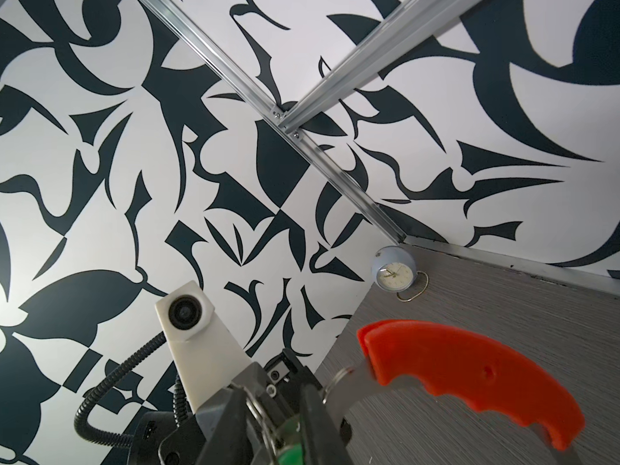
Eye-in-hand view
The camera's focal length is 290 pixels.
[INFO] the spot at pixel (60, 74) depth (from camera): 515 mm
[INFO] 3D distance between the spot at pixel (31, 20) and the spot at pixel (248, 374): 737 mm
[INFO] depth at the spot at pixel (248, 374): 172 mm
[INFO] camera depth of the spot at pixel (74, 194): 545 mm
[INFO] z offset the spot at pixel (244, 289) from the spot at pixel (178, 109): 103 mm
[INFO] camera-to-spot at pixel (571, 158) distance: 338 mm
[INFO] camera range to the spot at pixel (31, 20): 489 mm
